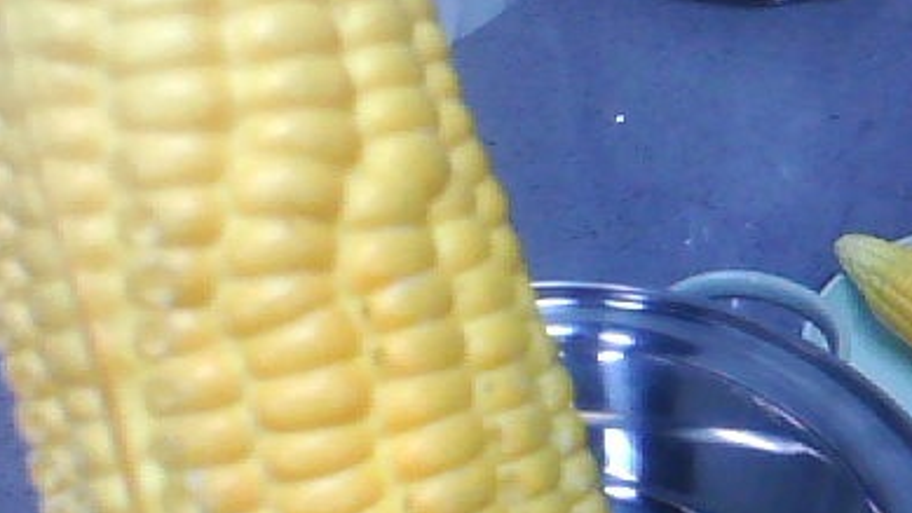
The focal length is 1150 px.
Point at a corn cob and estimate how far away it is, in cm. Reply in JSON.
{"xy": [310, 464], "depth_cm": 8.4}
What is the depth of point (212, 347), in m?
0.083
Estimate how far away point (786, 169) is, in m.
0.655
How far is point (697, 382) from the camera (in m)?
0.401
